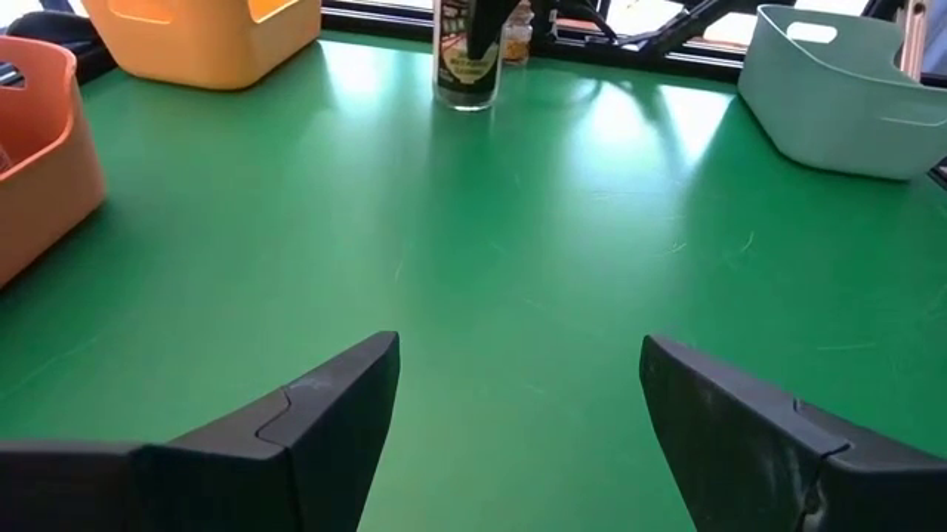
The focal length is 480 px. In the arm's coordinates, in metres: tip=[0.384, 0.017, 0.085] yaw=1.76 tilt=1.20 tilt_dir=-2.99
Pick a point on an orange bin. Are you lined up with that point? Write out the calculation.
Orange bin: at (201, 43)
Where the gripper would land, going straight down: (485, 520)
Error right in the picture ≈ -0.221 m
Error up in the picture ≈ 0.320 m
Picture right, in the arm's axes = (cos(yaw), sin(yaw)) = (cos(1.76), sin(1.76)) = (-0.188, 0.982)
Picture up, in the arm's axes = (-sin(yaw), cos(yaw)) = (-0.982, -0.188)
Move = error right · picture right + error up · picture up = -0.221 · (-0.188, 0.982) + 0.320 · (-0.982, -0.188) = (-0.273, -0.277) m
New position = tip + move = (0.384, 0.017) + (-0.273, -0.277) = (0.111, -0.260) m
Distance to move = √((-0.273)² + (-0.277)²) = 0.389 m
Lined up (within 0.02 m)? 0.389 ≥ 0.02, so no
